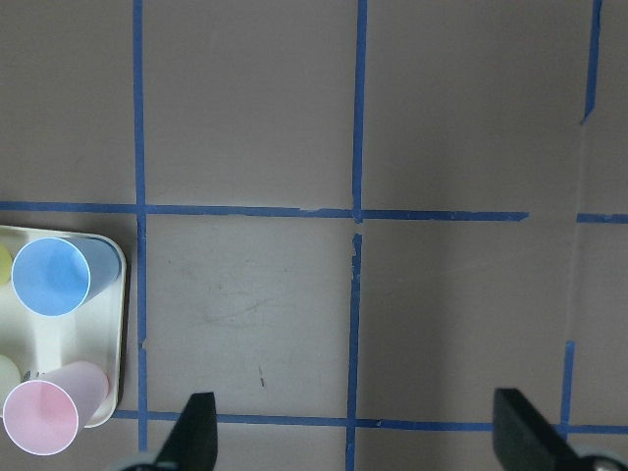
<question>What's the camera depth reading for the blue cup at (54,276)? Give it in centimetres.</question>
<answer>~48.2 cm.</answer>
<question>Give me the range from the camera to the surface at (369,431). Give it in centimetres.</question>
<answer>~52.5 cm.</answer>
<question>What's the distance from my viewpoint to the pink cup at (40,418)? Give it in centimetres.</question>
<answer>~47.6 cm.</answer>
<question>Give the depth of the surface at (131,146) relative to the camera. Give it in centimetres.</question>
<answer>~50.2 cm.</answer>
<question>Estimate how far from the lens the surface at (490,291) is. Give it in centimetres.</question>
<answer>~50.7 cm.</answer>
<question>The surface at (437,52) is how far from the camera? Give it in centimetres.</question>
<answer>~48.4 cm.</answer>
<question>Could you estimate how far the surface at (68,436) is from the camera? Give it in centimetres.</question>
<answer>~45.9 cm.</answer>
